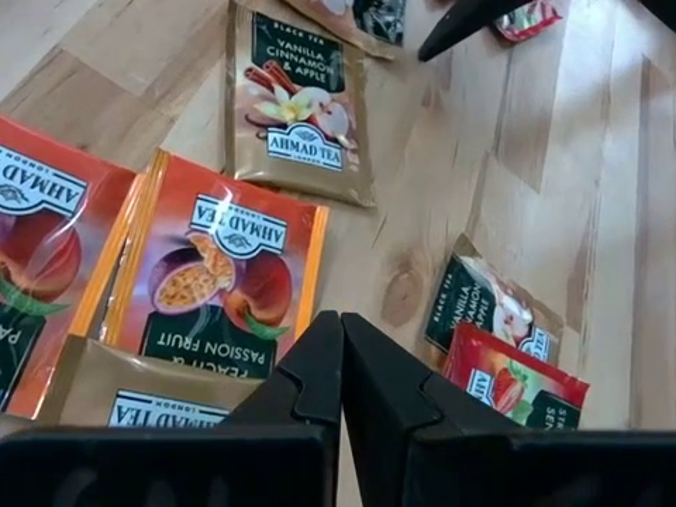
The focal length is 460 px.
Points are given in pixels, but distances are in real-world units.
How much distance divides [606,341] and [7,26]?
30.1 centimetres

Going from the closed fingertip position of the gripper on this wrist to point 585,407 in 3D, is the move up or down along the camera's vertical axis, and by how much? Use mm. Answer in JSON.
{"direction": "down", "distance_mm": 56}

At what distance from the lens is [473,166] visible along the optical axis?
0.236m

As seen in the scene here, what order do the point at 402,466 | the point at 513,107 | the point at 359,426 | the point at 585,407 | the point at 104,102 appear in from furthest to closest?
the point at 513,107
the point at 585,407
the point at 104,102
the point at 359,426
the point at 402,466

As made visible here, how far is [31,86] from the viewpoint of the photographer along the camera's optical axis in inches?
5.20

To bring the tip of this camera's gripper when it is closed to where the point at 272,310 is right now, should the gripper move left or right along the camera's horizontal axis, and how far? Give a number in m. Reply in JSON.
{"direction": "left", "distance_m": 0.024}

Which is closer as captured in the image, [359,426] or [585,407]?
[359,426]

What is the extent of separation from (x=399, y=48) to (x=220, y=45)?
0.097m

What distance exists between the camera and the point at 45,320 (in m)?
0.115

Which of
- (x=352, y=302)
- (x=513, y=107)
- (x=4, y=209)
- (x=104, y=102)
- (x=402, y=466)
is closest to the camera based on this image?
(x=402, y=466)

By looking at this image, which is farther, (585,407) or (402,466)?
(585,407)

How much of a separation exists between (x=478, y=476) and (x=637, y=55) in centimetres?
45.0

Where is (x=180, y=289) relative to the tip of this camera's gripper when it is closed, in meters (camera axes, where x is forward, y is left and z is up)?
(0.026, 0.050, 0.009)

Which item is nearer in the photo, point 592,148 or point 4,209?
point 4,209

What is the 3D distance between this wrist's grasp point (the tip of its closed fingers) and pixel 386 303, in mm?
76

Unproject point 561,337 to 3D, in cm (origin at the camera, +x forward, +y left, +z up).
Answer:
(23.1, -10.9, -4.1)

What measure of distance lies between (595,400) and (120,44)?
266mm

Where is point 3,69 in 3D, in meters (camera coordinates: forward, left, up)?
(0.129, 0.101, 0.055)

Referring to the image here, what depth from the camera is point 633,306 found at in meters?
0.280

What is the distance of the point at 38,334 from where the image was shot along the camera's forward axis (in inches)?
4.47

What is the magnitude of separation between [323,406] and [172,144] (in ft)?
0.394

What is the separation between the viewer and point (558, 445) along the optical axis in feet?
0.119

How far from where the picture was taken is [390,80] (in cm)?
22.0

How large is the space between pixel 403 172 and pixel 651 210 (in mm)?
219

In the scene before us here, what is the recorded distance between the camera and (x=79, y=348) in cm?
11.7

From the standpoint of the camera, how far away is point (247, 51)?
0.177 meters

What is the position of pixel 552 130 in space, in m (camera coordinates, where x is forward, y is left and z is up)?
(0.286, -0.130, 0.075)
